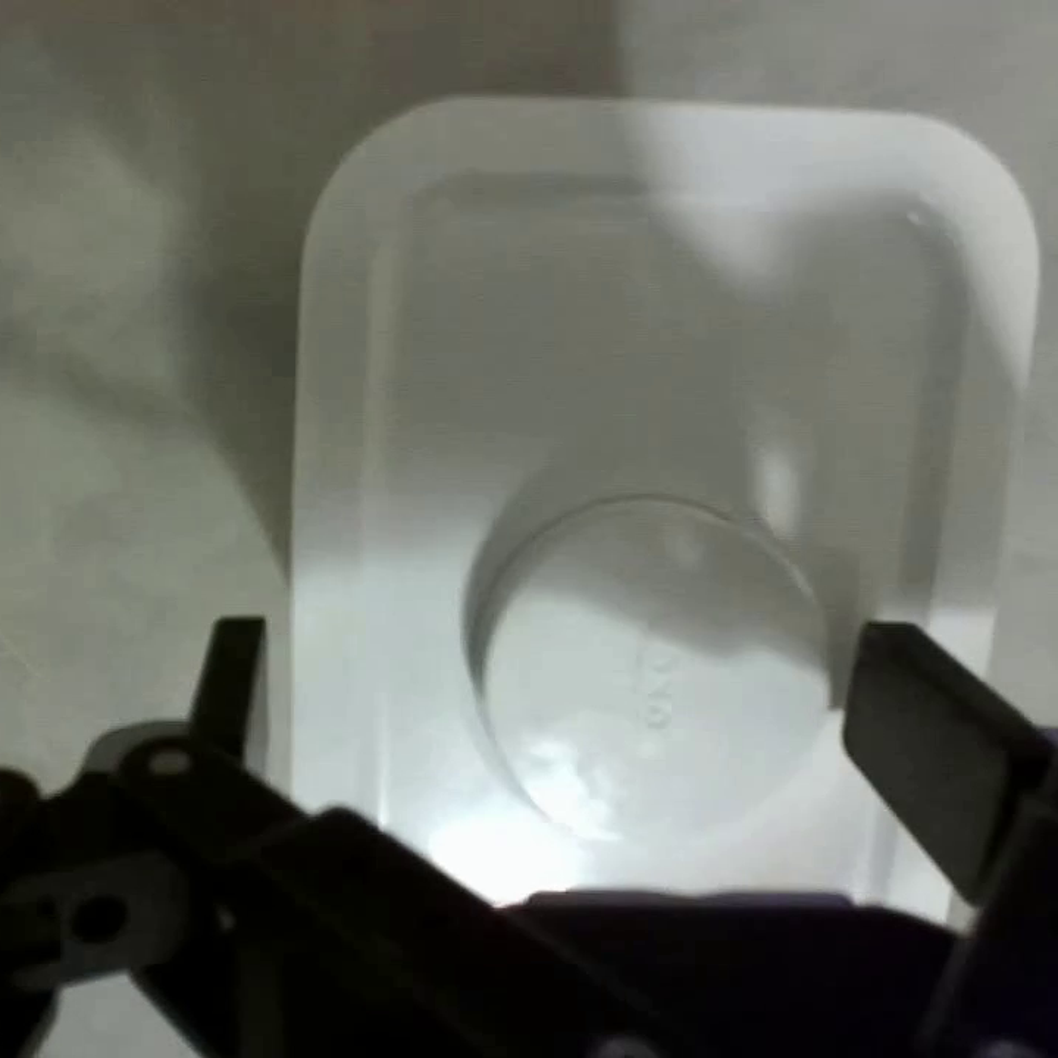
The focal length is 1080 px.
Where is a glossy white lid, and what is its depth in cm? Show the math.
Position in the image: (645, 398)
Edges: (294, 486), (1002, 522)
Size in pixels = sqrt((1002 - 294)^2 + (522 - 486)^2) = 709 px
Physical size ≈ 10.7 cm
Depth = focal length * physical size / size in pixels = 1080 * 10.7 / 709 = 16.3 cm
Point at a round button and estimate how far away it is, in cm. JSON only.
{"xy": [657, 669], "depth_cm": 16.2}
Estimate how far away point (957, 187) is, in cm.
15.1
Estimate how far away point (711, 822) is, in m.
0.17
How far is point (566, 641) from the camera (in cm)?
16.2
